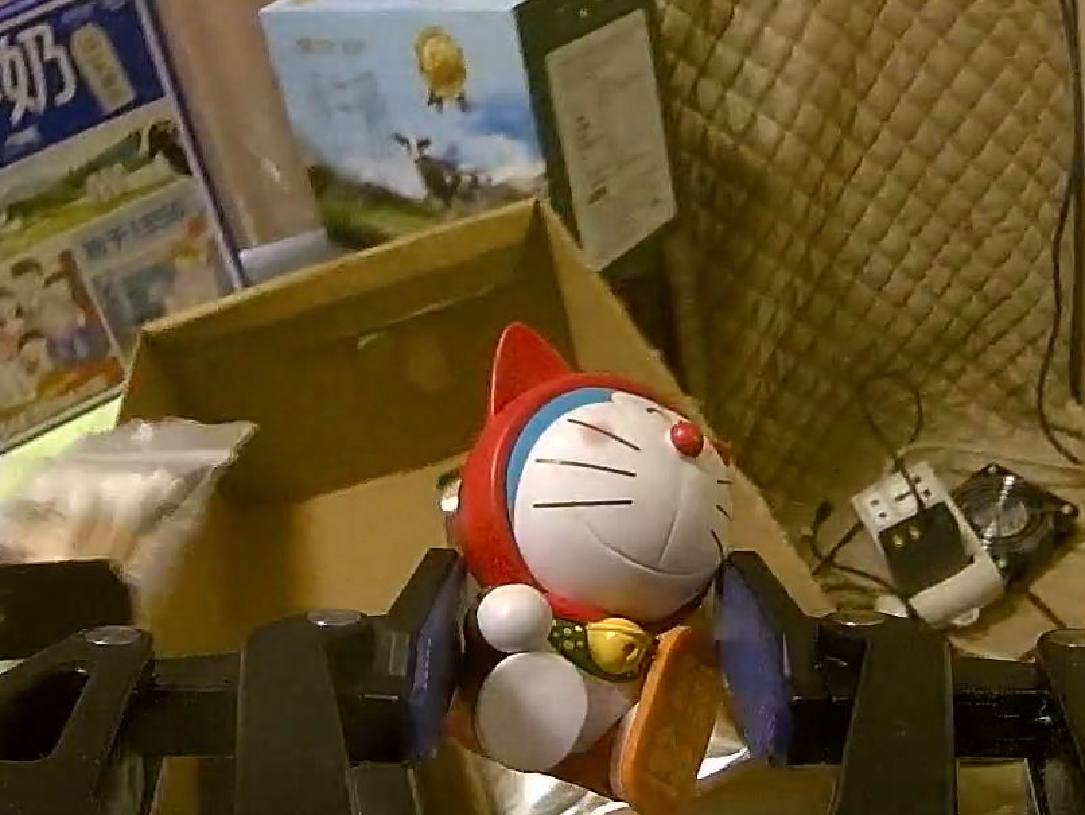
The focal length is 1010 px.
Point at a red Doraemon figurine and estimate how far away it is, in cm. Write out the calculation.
Pixel: (597, 504)
Opposite edges: (577, 778), (601, 375)
Size in the image = sqrt((601 - 577)**2 + (778 - 375)**2) = 404 px
Real size ~ 5.6 cm
Depth = focal length * real size / size in the image = 1010 * 5.6 / 404 = 14.0 cm
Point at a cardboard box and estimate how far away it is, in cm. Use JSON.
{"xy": [358, 364], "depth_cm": 49.6}
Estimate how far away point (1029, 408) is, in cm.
91.5
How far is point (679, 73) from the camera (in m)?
0.75
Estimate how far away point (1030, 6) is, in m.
0.77
